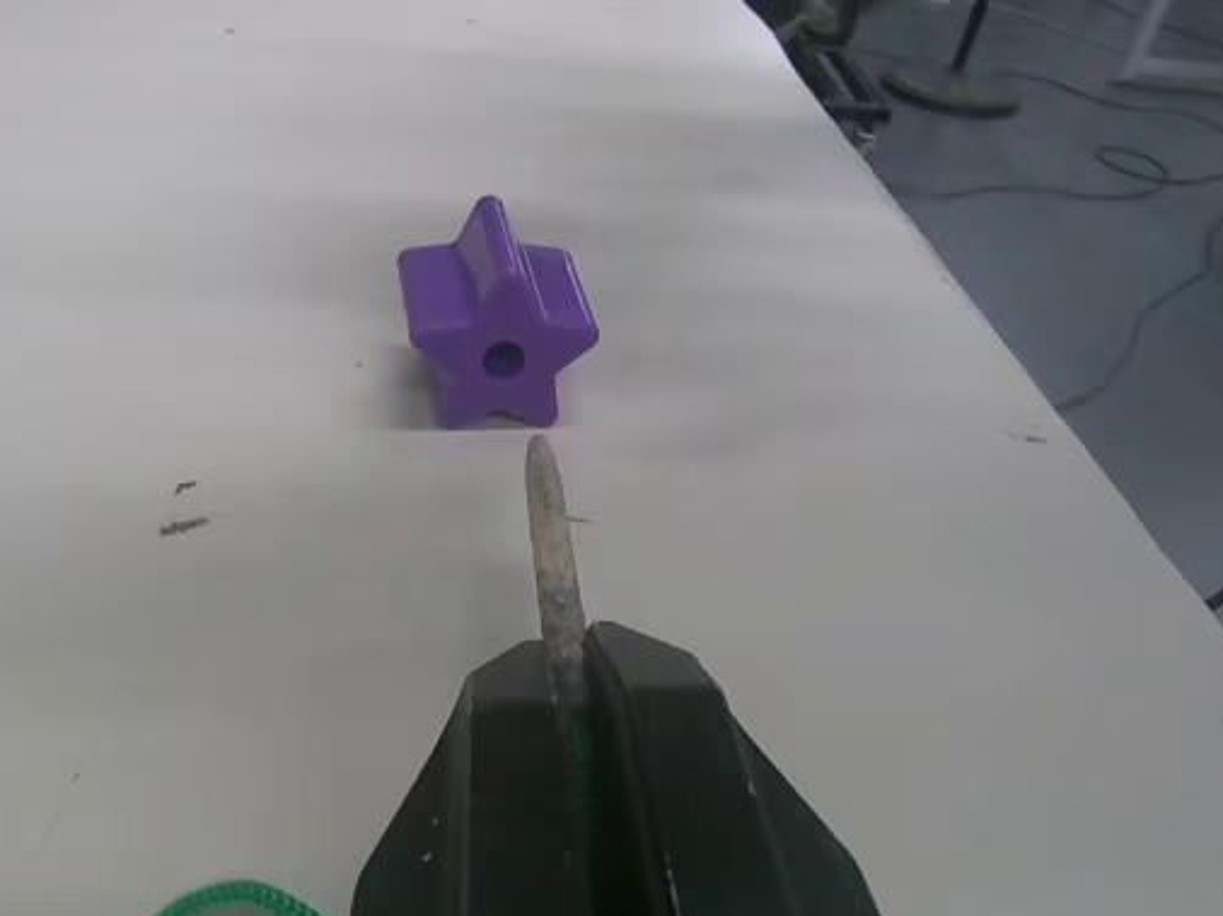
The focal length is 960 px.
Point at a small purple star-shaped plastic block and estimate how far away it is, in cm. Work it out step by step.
Position in the image: (496, 315)
Opposite edges: (417, 347), (581, 287)
Size in the image = √((581 − 417)² + (347 − 287)²) = 175 px
Real size ≈ 3.2 cm
Distance = focal length × real size / size in the image = 960 × 3.2 / 175 = 17.6 cm
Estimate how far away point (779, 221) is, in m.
0.250
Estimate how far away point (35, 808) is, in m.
0.113
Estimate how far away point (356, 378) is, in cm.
18.3
